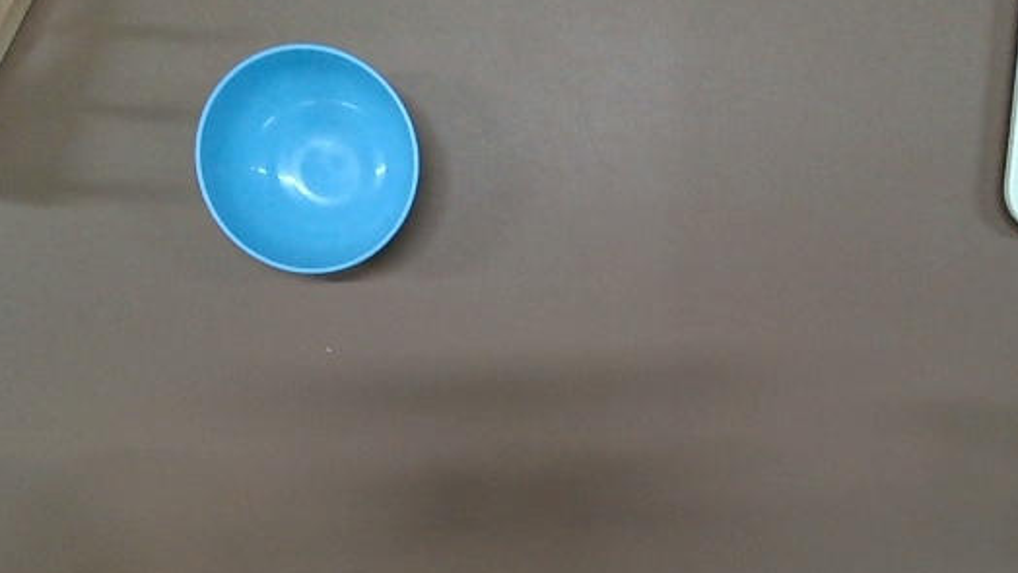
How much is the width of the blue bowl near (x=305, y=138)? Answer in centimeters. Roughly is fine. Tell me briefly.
The physical width of the blue bowl near (x=305, y=138) comes out to 13 cm.
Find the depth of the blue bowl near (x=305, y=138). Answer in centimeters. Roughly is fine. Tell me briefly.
The camera is separated from the blue bowl near (x=305, y=138) by 48 cm.
